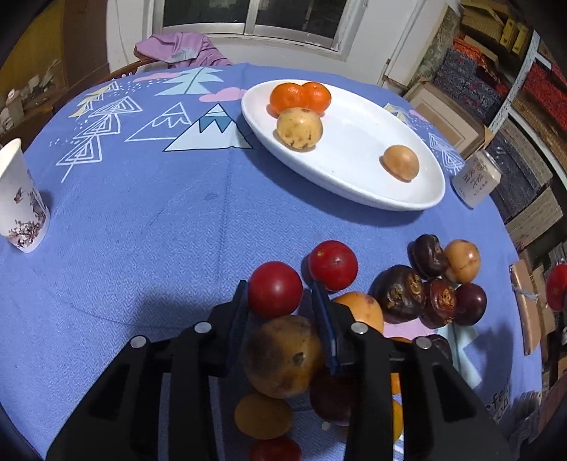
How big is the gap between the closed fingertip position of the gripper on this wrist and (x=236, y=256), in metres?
0.036

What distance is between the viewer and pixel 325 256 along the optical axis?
0.121 metres

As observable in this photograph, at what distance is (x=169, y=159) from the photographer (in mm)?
176

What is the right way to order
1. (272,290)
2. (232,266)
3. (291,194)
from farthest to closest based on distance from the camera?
1. (291,194)
2. (232,266)
3. (272,290)

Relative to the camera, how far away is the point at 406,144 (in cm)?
26.4

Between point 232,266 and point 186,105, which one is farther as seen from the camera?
point 186,105

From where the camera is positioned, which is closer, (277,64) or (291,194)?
(291,194)

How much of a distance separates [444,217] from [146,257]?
0.318m

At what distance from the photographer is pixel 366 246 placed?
0.167 meters

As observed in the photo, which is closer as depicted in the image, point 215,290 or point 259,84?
point 215,290

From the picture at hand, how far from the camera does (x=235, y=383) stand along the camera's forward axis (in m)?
0.098

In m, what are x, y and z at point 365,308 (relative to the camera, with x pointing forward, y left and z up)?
(0.107, -0.047, -0.041)

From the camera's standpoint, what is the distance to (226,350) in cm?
6.9

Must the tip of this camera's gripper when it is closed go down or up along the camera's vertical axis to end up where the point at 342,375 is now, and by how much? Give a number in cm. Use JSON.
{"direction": "down", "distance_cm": 1.7}

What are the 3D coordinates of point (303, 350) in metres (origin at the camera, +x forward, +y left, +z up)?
(0.086, -0.010, -0.051)

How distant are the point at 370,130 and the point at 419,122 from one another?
0.250 m

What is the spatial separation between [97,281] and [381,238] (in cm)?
22.5

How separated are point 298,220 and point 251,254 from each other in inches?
1.87

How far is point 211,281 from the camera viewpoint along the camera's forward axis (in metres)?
0.128

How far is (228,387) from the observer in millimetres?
96

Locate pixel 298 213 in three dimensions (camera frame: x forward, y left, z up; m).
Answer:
(0.170, -0.014, 0.016)

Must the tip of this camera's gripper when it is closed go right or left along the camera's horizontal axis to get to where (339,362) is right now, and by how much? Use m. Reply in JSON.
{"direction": "right", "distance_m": 0.021}

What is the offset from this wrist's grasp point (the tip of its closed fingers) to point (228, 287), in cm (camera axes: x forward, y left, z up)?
(-0.3, 3.2, 0.2)

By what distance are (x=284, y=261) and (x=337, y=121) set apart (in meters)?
0.226

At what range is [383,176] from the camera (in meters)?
0.213

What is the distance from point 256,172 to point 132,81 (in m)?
0.359

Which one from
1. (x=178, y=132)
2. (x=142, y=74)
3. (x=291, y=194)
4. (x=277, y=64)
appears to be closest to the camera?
(x=291, y=194)
